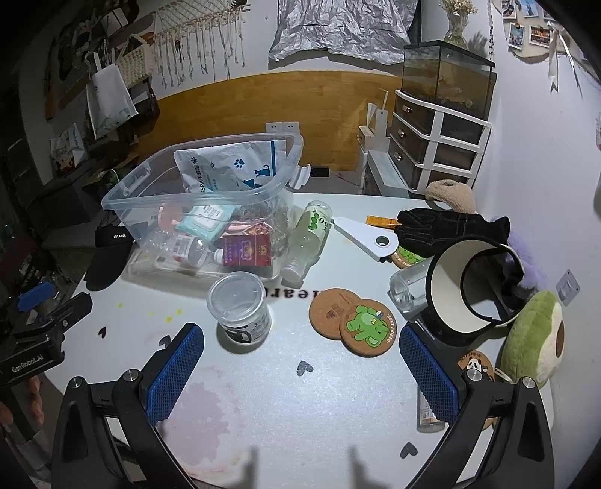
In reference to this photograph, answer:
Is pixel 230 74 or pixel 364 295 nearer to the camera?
pixel 364 295

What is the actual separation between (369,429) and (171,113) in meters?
1.501

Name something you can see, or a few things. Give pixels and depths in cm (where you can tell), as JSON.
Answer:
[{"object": "avocado plush", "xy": [533, 339]}, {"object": "white visor", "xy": [470, 286], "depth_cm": 39.4}, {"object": "panda coaster", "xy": [475, 365]}, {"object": "clear-lidded jar", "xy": [240, 305]}, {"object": "white scraper", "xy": [370, 235], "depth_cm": 49.1}, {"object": "clear glass", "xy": [408, 290]}]

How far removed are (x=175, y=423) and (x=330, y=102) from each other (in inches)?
48.68

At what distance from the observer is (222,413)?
0.886 ft

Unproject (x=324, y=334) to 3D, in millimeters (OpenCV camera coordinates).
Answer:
(34, 120, 352)

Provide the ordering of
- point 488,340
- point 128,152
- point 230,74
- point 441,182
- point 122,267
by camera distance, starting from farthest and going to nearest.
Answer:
point 128,152 > point 230,74 > point 441,182 > point 122,267 > point 488,340

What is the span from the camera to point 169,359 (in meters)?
0.074

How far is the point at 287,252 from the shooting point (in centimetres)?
42.8

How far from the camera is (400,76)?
29.83 inches

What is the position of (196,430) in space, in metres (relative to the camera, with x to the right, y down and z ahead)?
(-0.157, 0.253, 0.246)

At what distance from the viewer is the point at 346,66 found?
0.767 m

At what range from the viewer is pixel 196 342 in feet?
0.315

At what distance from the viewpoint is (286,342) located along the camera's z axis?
353 millimetres

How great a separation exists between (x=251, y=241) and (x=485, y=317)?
1.434 feet

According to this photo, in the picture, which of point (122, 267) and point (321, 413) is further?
point (122, 267)

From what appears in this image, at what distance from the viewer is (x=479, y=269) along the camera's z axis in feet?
1.331

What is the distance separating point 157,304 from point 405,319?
480 mm
